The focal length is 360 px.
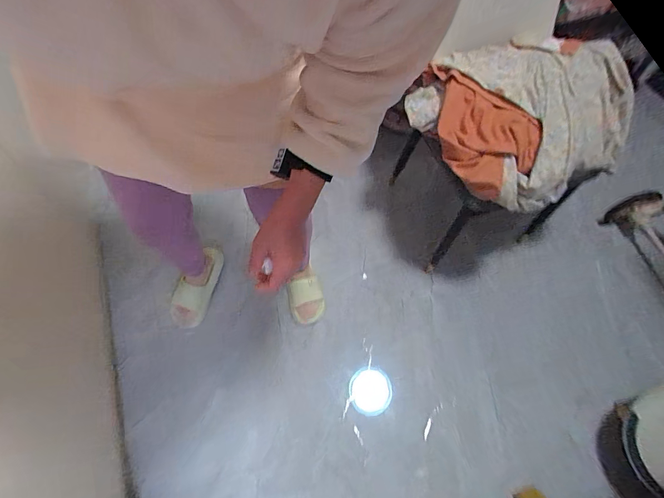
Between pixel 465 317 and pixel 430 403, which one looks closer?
pixel 430 403

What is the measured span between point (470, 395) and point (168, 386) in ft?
2.813

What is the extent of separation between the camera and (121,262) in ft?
3.890

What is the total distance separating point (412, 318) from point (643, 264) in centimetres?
69.0

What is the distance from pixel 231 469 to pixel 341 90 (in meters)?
0.951

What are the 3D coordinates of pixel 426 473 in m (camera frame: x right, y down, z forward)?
(0.251, 0.594, 0.958)

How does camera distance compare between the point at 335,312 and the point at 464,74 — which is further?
the point at 335,312

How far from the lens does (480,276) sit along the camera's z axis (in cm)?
118.0

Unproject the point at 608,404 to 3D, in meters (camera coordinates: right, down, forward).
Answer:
(0.722, 0.407, 0.944)

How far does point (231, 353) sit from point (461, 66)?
948 mm

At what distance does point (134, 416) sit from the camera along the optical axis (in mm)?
979

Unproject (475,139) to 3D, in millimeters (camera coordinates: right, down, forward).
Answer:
(300, -229, 759)

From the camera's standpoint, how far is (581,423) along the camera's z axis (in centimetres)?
101.0

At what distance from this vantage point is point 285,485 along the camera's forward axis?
0.920 m

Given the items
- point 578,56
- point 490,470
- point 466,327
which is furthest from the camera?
point 466,327

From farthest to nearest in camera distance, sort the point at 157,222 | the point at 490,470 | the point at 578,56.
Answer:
the point at 490,470
the point at 578,56
the point at 157,222

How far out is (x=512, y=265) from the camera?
1.149m

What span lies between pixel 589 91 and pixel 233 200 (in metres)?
1.015

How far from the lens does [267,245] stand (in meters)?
0.503

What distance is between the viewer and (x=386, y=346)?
1.088 m

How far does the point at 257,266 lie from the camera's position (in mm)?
524

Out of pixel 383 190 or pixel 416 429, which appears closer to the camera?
pixel 416 429

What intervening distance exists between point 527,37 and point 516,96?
0.650 ft
